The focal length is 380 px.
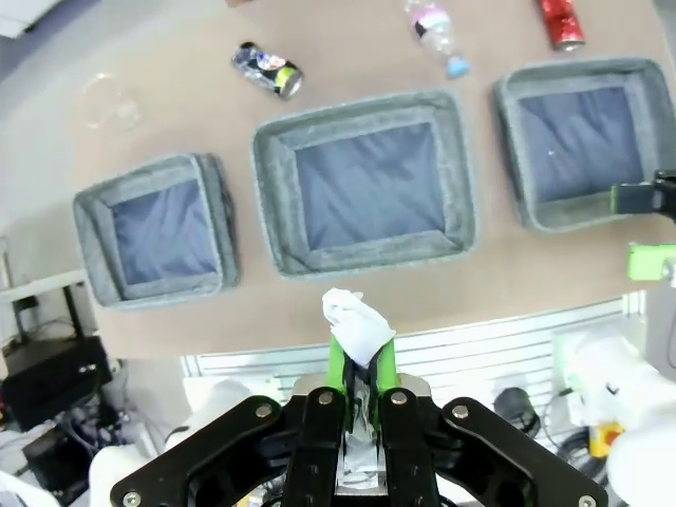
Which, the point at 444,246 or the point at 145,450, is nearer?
the point at 444,246

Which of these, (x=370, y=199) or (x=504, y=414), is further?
(x=504, y=414)

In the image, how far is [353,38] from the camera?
20.64 inches

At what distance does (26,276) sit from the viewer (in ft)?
6.201

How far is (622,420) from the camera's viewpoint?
1.570ft

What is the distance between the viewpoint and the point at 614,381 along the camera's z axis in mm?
520

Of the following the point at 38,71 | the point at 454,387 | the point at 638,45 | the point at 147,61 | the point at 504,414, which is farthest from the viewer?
the point at 38,71

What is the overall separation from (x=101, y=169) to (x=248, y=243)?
360mm

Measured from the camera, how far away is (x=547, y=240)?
525mm

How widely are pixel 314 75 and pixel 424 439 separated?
564mm

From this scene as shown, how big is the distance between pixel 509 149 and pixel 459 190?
0.306 feet

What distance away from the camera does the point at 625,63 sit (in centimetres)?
39.2

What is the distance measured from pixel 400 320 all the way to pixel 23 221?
2.483m

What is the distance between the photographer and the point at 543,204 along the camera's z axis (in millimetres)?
510

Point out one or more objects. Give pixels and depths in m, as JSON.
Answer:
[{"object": "wad", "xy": [354, 320], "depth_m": 0.138}]

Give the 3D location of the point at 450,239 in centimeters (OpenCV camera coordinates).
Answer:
(15.6, -2.8, 53.9)

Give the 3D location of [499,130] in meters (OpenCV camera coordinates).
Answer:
(0.231, -0.189, 0.511)

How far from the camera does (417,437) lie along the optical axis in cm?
9.5
